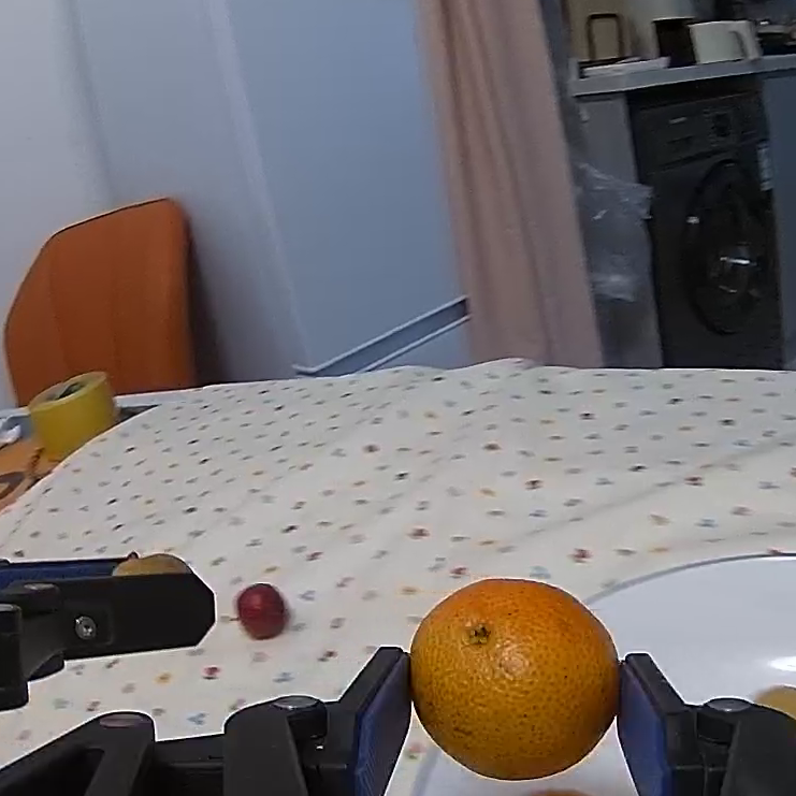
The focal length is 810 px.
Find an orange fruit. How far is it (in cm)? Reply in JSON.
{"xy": [516, 670], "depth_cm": 13.1}
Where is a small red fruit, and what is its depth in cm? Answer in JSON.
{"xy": [259, 603], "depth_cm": 34.8}
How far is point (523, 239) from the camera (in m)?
1.329
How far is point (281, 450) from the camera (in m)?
0.538
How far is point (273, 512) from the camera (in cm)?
45.5
